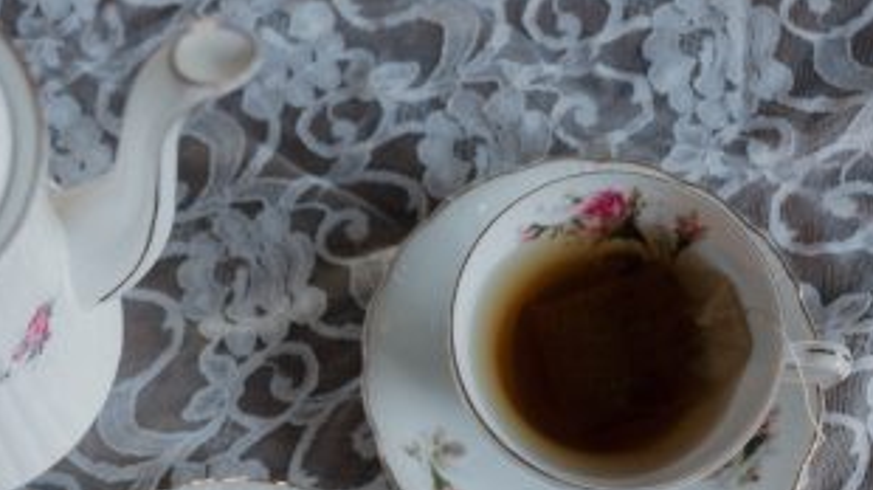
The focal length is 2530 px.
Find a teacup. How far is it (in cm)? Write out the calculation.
Location: (626, 344)
Edges: (457, 288), (843, 375)
Apparent span = √((843 − 457)² + (375 − 288)²) = 396 px
Physical span ≈ 11.7 cm
Depth = focal length × physical span / apparent span = 2530 × 11.7 / 396 = 74.8 cm
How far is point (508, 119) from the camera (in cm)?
79.9
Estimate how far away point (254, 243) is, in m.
0.794
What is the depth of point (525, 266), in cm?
75.8
